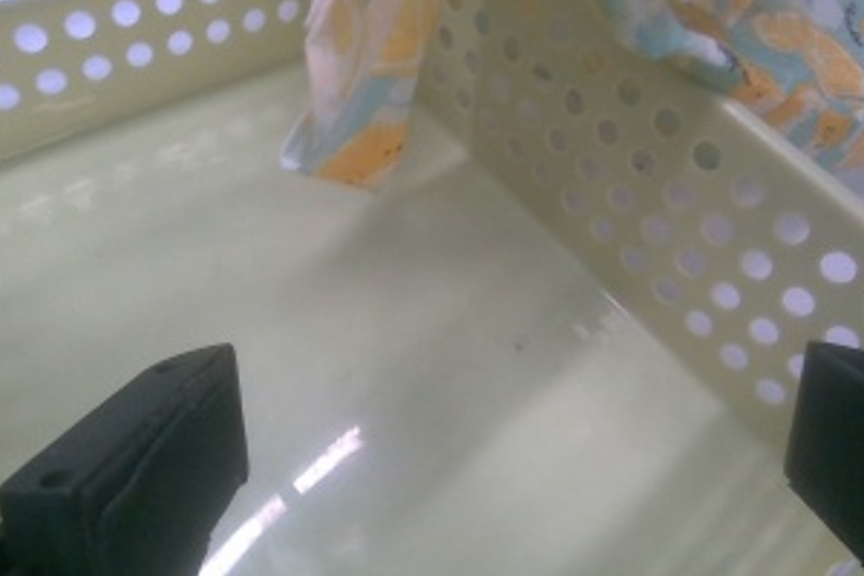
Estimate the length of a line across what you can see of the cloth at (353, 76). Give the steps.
True span ~ 2.7 cm
Endpoints: (306, 68), (413, 88)
Span in the image = sqrt((413 - 306)**2 + (88 - 68)**2) = 109 px
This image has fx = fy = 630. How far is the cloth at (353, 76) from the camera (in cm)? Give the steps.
Distance = focal length * true span / span in the image = 630 * 2.7 / 109 = 15.6 cm
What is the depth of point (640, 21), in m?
0.140
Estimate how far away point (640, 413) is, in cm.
20.7
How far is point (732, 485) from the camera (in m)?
0.200
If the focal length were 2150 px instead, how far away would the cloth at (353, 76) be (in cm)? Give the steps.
Distance = focal length * true span / span in the image = 2150 * 2.7 / 109 = 53.3 cm
